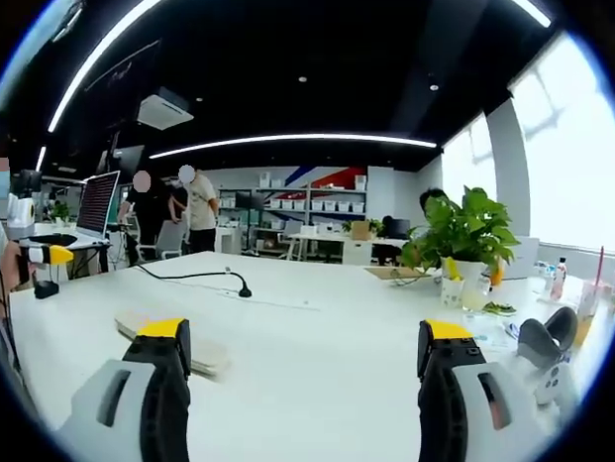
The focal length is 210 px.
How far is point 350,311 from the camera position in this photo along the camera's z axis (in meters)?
0.492

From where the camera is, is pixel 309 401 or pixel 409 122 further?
pixel 409 122

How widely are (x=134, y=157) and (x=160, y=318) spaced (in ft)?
6.113

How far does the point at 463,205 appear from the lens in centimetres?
55.0

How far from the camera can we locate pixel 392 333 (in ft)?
1.217

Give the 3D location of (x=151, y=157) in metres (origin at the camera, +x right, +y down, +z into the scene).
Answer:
(-4.071, -1.916, 4.068)

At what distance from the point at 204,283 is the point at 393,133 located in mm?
4245

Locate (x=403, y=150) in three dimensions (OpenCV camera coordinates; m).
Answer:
(2.387, -1.994, 4.519)

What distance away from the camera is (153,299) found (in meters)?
0.408

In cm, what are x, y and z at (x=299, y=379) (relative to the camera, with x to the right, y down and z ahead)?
(-1.0, 20.8, 24.0)

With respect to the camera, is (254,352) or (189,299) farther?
(189,299)

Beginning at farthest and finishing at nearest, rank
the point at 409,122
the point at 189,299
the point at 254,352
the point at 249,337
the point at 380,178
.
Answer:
the point at 380,178 → the point at 409,122 → the point at 189,299 → the point at 249,337 → the point at 254,352

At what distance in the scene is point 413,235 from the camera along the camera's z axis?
69.3cm

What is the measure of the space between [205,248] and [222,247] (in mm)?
1869

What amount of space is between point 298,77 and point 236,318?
2845mm

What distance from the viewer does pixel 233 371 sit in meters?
0.238

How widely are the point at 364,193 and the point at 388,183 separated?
71.0cm

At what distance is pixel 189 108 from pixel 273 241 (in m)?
3.669

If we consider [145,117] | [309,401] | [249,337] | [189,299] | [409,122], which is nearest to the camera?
[309,401]

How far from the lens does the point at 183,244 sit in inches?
84.49

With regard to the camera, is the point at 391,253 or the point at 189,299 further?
the point at 391,253

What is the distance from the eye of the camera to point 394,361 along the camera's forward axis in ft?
0.905

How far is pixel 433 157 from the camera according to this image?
423.3 cm
